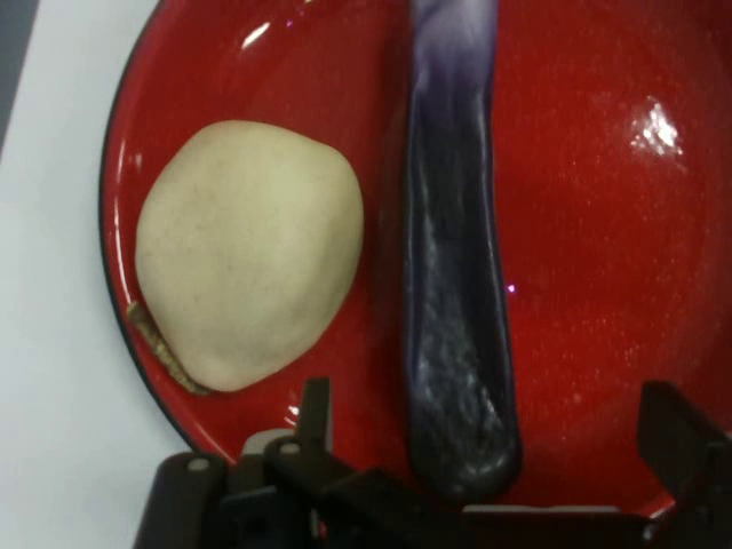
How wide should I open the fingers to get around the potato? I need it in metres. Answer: 0.072 m
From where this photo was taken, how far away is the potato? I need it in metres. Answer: 0.208 m
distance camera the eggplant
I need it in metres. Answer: 0.218 m
